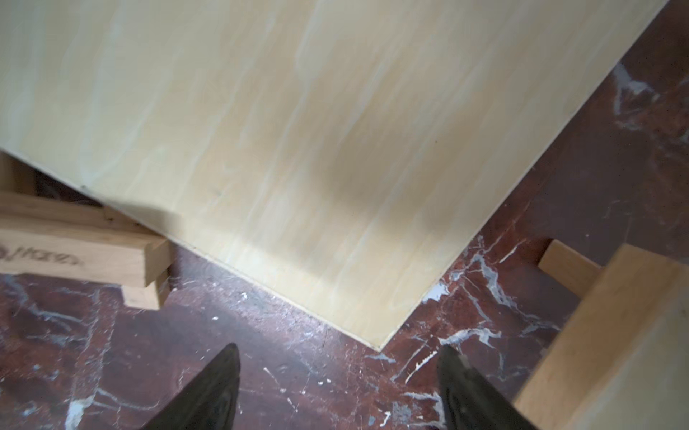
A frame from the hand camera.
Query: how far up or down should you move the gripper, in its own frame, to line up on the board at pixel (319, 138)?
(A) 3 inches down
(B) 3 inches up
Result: B
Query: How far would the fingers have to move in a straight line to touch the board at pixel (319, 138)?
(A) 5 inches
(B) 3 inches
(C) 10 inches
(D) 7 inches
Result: B
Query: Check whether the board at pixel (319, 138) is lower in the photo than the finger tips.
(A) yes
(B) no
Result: B
